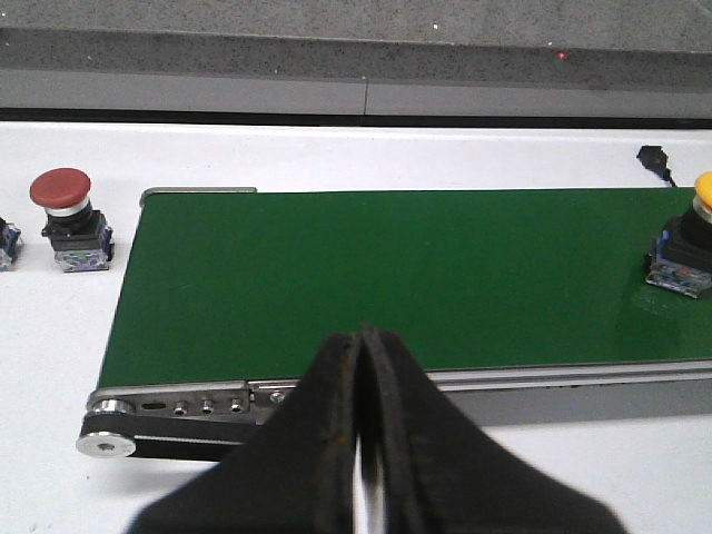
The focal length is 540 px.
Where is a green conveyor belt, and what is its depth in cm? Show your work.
Location: (491, 278)
Edges: (122, 290), (641, 266)
Size in the image = sqrt((641 - 122)^2 + (290 - 266)^2) = 520 px
Physical size: about 33.1 cm
Distance from the camera = focal length * physical size / size in the image = 540 * 33.1 / 520 = 34.4 cm
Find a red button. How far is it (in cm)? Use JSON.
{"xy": [60, 188], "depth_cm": 37.2}
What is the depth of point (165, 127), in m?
0.548
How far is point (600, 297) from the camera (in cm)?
34.5
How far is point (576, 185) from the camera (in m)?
0.530
